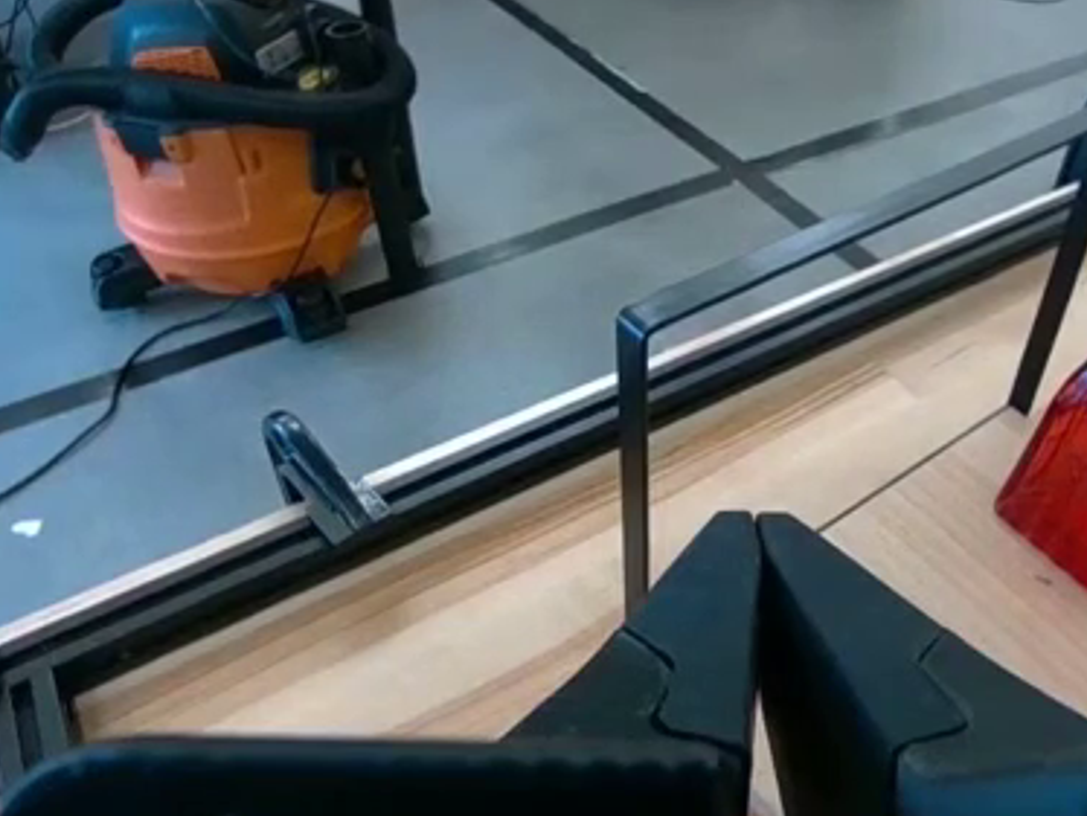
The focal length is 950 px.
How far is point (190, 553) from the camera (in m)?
0.365
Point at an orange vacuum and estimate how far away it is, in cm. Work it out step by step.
Position in the image: (248, 94)
Opposite edges: (13, 104), (399, 161)
Apparent size = √((399 − 13)² + (161 − 104)²) = 390 px
Physical size ≈ 66.9 cm
Distance = focal length × physical size ÷ apparent size = 950 × 66.9 ÷ 390 = 163.0 cm
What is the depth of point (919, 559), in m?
0.337
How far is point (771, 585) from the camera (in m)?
0.086
